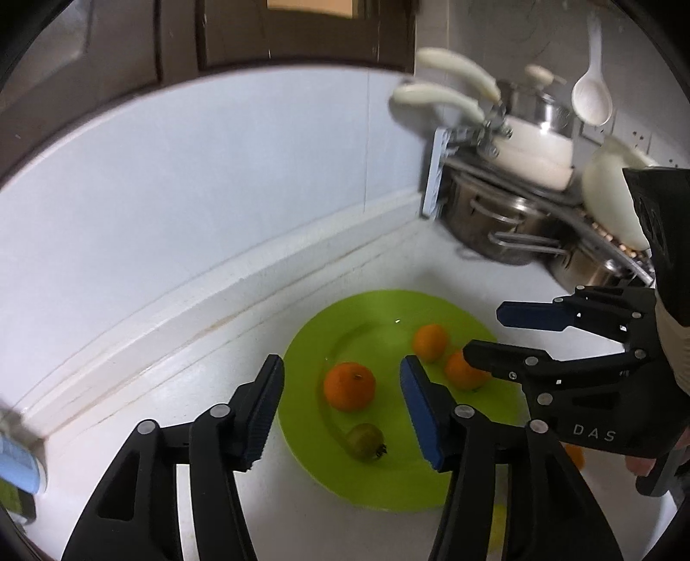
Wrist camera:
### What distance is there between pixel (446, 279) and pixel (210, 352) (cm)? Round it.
30 centimeters.

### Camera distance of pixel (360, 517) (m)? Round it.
0.15 meters.

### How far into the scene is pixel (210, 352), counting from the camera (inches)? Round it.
10 inches.

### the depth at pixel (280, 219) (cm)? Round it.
28 centimeters.

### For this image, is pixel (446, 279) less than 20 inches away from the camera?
Yes.

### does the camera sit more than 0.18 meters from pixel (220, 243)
Yes.

